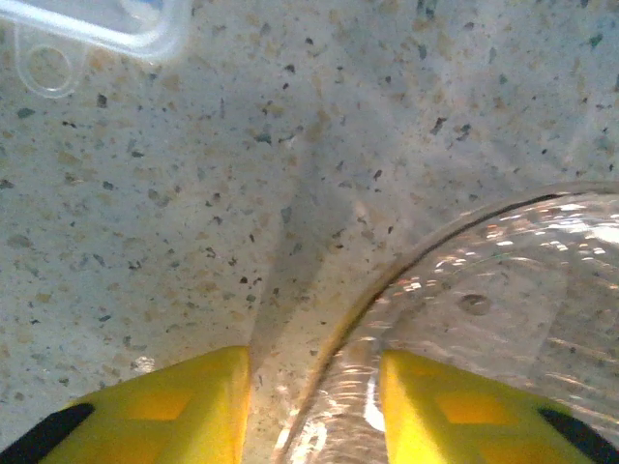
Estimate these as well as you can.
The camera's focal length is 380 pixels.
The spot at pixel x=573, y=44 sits 85mm from the camera.
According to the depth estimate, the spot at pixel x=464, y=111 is 85mm from the camera.
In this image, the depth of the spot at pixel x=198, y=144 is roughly 77mm.
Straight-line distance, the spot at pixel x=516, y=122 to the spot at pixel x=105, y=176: 92mm.
